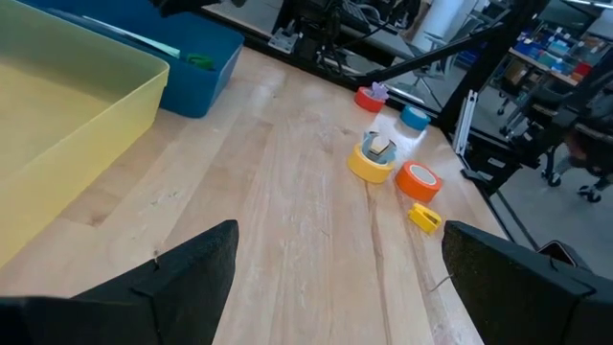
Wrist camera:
With 12 o'clock as straight ahead, which is closer to the direction of the orange tape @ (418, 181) for a viewer at the camera looking where it looks: 3 o'clock or 9 o'clock? Answer: 3 o'clock
Would shifting the gripper to the right, as the camera sees it, shrink its sideways misalignment with the orange tape? Answer: yes
